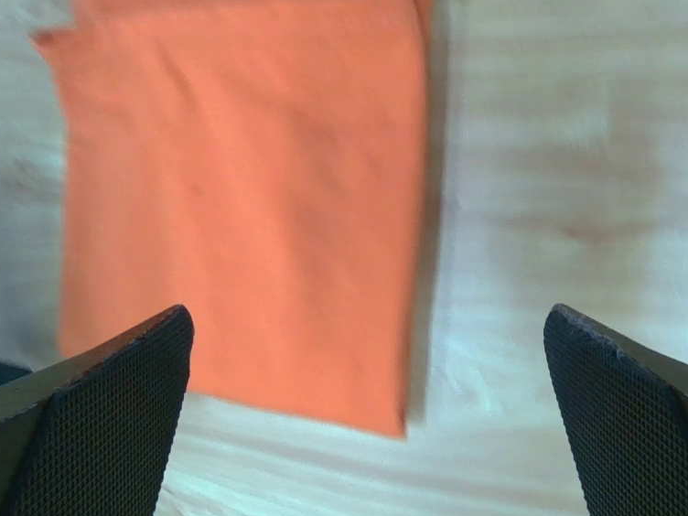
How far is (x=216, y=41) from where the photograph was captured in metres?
0.30

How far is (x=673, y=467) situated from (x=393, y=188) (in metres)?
0.20

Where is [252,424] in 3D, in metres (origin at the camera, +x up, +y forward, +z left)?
(-0.091, 0.328, 0.049)

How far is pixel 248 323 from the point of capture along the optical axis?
0.31 metres

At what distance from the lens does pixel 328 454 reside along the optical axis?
0.31m

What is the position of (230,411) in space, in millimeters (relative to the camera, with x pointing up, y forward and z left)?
(-85, 333, 63)

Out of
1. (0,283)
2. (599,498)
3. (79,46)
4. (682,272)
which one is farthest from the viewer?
(0,283)

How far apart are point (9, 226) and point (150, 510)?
0.32m

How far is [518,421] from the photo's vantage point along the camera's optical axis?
26.7 centimetres

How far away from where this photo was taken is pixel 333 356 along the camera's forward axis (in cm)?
28.8

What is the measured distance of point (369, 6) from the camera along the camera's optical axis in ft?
0.89

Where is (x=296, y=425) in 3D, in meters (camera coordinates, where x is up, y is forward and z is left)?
(-0.089, 0.316, 0.024)

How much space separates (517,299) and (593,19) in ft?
0.40

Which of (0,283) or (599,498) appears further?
(0,283)

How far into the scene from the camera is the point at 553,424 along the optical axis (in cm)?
26.0

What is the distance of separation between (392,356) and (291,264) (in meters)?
0.07

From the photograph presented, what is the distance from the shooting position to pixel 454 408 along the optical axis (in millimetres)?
279

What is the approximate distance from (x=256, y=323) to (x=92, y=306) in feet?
0.40

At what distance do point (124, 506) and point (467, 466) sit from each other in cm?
20.1

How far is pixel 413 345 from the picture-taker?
284mm

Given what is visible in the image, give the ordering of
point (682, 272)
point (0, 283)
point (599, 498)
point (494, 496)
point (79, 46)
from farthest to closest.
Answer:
point (0, 283) → point (79, 46) → point (494, 496) → point (682, 272) → point (599, 498)

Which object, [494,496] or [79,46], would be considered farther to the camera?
[79,46]

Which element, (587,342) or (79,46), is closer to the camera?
(587,342)
